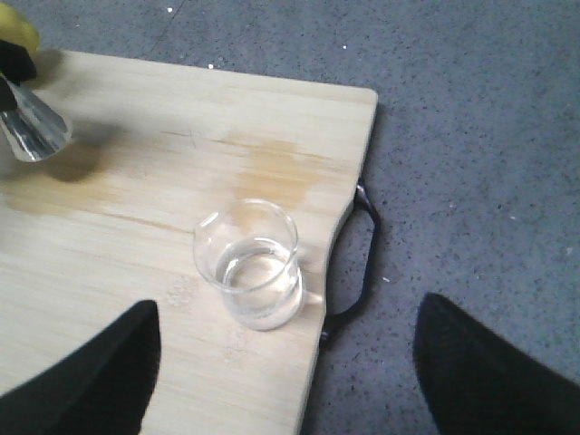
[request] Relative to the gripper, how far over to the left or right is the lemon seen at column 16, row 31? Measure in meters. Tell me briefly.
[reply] Looks like 0.212 metres left.
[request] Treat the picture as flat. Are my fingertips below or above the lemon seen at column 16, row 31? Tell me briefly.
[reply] The fingertips appear below the lemon seen at column 16, row 31 in the picture.
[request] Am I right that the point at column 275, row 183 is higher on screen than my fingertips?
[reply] Yes.
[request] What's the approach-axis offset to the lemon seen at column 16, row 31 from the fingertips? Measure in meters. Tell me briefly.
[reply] 0.279 metres forward.
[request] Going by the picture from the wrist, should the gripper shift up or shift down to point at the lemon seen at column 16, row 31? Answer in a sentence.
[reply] Head up to aim at the lemon seen at column 16, row 31.
